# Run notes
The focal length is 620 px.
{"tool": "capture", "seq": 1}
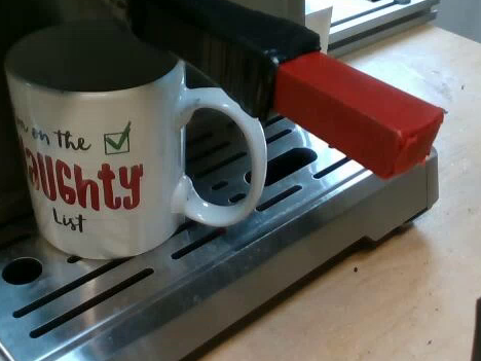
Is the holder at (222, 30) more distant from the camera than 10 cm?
yes
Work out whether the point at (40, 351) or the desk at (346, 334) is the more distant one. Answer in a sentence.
From the camera's viewpoint, the farther of the point at (40, 351) and the desk at (346, 334) is the desk at (346, 334).
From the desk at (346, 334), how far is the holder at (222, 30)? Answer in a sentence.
The actual distance between the desk at (346, 334) and the holder at (222, 30) is close to 22 cm.
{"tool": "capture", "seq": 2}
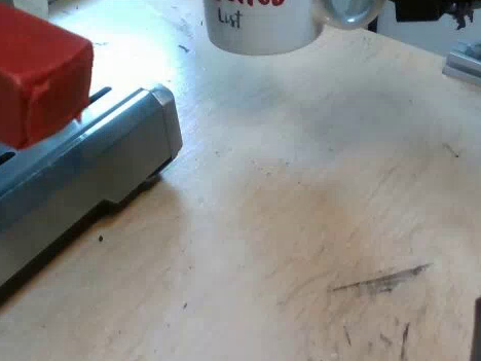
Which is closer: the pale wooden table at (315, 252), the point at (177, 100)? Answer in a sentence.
Out of the pale wooden table at (315, 252) and the point at (177, 100), closest to the camera is the pale wooden table at (315, 252).
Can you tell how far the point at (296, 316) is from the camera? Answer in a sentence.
The photo places the point at (296, 316) at a depth of 32 cm.
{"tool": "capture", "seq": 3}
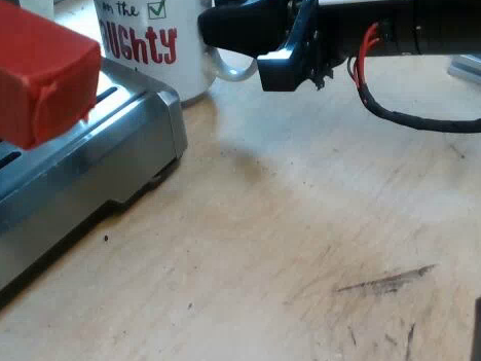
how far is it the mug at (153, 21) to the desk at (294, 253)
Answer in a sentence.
The actual distance between the mug at (153, 21) and the desk at (294, 253) is close to 17 cm.
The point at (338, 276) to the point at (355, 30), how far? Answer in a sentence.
A string stretched from the point at (338, 276) to the point at (355, 30) would measure 14 cm.
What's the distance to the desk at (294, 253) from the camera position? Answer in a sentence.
The distance between the lens and the desk at (294, 253) is 36 cm.
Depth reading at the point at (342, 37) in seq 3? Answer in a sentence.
From where the picture was taken, the point at (342, 37) in seq 3 is about 37 cm away.
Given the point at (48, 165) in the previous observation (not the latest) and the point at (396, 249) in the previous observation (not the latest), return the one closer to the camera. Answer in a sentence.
The point at (48, 165) in the previous observation (not the latest) and the point at (396, 249) in the previous observation (not the latest) differ in depth, and the closer of them is the point at (48, 165) in the previous observation (not the latest).
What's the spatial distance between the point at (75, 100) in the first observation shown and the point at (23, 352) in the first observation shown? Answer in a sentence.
Between the point at (75, 100) in the first observation shown and the point at (23, 352) in the first observation shown, the distance is 11 cm.
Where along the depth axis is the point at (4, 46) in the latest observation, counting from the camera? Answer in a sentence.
The point at (4, 46) in the latest observation has a depth from the camera of 11 cm.
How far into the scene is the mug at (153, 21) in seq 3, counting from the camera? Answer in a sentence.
The scene depth at the mug at (153, 21) in seq 3 is 40 cm.
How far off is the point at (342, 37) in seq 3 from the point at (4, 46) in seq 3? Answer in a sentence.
A string stretched from the point at (4, 46) in seq 3 to the point at (342, 37) in seq 3 would measure 28 cm.
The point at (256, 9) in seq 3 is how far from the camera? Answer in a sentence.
The point at (256, 9) in seq 3 appears at a camera distance of 38 cm.
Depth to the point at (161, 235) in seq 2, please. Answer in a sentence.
The point at (161, 235) in seq 2 has a depth from the camera of 35 cm.
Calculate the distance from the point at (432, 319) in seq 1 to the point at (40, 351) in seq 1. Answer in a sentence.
The actual distance between the point at (432, 319) in seq 1 and the point at (40, 351) in seq 1 is close to 22 cm.
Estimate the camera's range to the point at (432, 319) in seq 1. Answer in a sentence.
From the lens, the point at (432, 319) in seq 1 is about 36 cm away.
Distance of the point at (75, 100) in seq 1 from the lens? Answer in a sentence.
The camera is separated from the point at (75, 100) in seq 1 by 26 cm.
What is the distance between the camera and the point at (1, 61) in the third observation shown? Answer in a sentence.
The distance from the camera to the point at (1, 61) in the third observation shown is 10 cm.
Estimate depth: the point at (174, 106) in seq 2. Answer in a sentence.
From the look of it, the point at (174, 106) in seq 2 is 37 cm from the camera.
